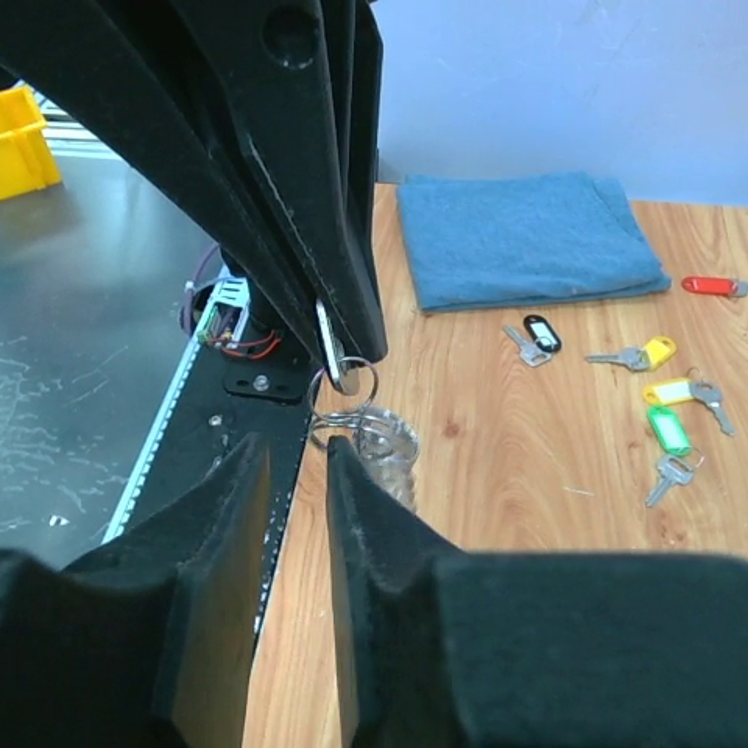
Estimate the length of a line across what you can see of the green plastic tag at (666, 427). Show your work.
Physical size ≈ 4.5 cm
Edges: (656, 406), (681, 456)
Size in pixels = √((681 - 656)² + (456 - 406)²) = 56 px
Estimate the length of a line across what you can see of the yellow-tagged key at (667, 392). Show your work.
Physical size ≈ 4.0 cm
Edges: (643, 397), (689, 388)
Size in pixels = √((689 - 643)² + (397 - 388)²) = 47 px
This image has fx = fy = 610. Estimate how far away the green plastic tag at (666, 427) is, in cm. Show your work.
Depth = focal length · physical size / size in pixels = 610 · 4.5 / 56 = 49.0 cm
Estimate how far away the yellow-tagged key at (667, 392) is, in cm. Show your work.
Depth = focal length · physical size / size in pixels = 610 · 4.0 / 47 = 51.9 cm
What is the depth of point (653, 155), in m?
0.699
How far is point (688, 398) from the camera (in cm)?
50.2
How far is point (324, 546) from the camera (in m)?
0.438
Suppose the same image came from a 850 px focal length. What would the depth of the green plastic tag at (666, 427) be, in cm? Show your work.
Depth = focal length · physical size / size in pixels = 850 · 4.5 / 56 = 68.3 cm
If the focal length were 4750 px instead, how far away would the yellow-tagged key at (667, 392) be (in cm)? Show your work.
Depth = focal length · physical size / size in pixels = 4750 · 4.0 / 47 = 404.3 cm
